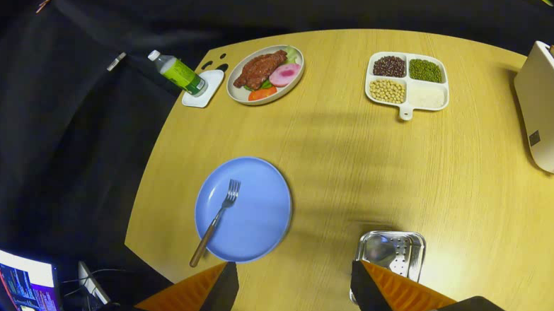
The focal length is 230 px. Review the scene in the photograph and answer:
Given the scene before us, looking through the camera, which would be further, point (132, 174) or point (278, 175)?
point (132, 174)

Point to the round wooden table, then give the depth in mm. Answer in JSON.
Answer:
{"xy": [332, 148], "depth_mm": 382}

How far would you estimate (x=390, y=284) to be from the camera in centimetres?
9.4

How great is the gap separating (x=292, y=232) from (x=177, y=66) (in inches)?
20.81

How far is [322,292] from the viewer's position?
0.29 meters

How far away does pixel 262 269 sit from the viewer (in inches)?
13.47

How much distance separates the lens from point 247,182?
1.364 ft

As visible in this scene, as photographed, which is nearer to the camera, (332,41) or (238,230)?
(238,230)

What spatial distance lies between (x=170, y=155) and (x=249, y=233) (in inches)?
13.53

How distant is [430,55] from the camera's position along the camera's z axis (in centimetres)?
37.3

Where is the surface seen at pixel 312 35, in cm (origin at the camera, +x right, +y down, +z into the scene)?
(8.7, -38.0, 55.2)

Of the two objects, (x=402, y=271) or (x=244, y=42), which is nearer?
(x=402, y=271)

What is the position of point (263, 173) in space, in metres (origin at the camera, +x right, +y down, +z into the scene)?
(-0.024, 0.036, 0.408)

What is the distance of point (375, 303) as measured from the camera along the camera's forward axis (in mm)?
86

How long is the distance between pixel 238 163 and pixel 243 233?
0.15m

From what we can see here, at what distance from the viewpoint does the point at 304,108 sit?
446 mm

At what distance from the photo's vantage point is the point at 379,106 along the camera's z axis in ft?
1.24

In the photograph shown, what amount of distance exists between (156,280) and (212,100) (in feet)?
3.78

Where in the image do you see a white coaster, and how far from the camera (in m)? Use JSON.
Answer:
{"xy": [215, 78], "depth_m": 0.618}
